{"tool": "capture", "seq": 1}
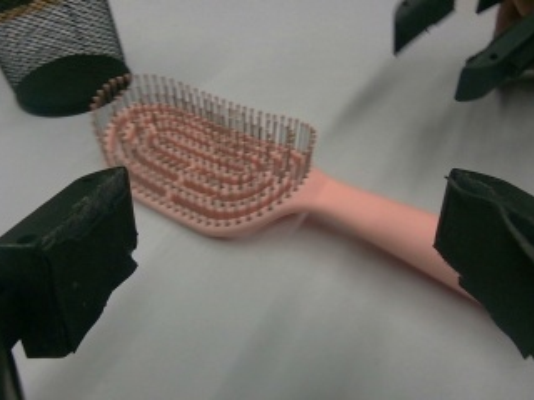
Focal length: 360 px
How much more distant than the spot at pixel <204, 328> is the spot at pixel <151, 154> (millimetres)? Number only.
56
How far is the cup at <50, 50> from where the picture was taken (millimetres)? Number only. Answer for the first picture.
220
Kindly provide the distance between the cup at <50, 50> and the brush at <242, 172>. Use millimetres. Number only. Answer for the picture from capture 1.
147
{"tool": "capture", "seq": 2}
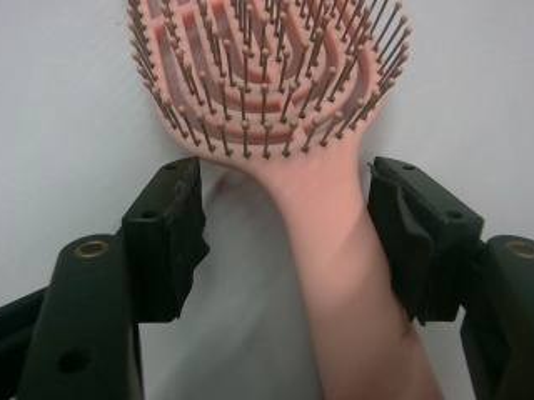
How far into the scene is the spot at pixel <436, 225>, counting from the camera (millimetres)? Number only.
66
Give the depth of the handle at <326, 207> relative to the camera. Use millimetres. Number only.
79
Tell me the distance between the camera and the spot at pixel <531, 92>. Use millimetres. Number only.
121
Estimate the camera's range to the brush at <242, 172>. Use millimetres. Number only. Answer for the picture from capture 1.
187
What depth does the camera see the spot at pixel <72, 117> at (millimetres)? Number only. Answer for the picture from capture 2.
116
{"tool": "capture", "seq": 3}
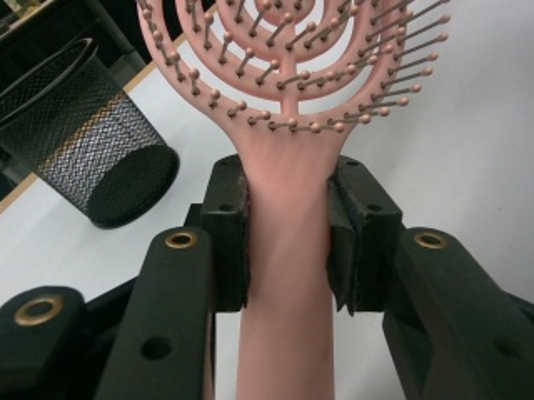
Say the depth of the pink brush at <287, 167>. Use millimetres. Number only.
98
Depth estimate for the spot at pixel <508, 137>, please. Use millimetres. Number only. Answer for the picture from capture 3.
169
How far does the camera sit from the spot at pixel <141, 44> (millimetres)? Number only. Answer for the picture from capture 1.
328
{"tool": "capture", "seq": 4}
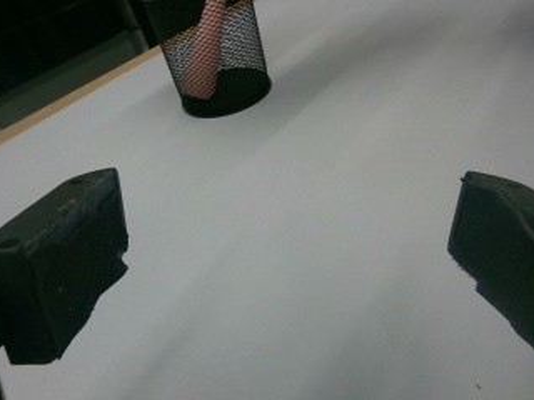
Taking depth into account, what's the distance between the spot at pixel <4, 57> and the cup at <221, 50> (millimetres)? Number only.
1557
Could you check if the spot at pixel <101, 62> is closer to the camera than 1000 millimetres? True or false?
false
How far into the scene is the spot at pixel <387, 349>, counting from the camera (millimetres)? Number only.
139
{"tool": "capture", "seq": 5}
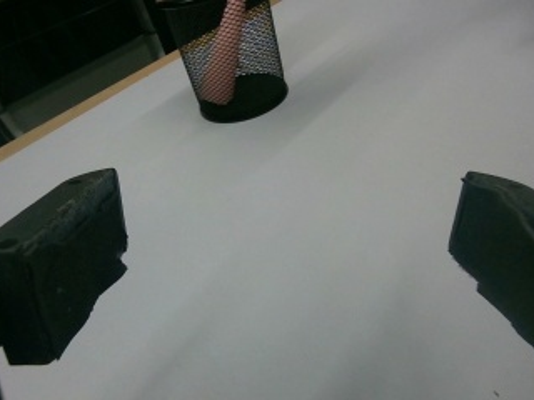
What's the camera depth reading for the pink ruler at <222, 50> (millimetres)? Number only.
278
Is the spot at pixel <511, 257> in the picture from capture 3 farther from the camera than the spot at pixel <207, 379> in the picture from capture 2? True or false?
true
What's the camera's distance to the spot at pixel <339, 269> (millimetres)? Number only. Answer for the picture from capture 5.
177
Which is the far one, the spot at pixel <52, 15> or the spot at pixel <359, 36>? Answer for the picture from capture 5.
spot at pixel <52, 15>
